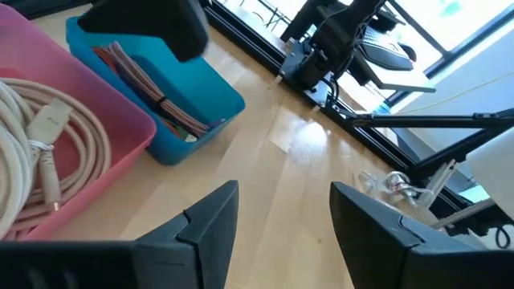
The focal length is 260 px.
Centering the claw on the pink bin at (36, 61) means moving it 23.8 cm to the left and 4.8 cm up.
For alignment with the blue bin at (193, 87), the direction of travel is left.
Measured along the approach axis, the fingertips are short of the pink bin at (36, 61) by 17.9 cm.
Ignoring sideways offset, the blue bin at (193, 87) is ahead of the fingertips along the tool axis by 29.8 cm.
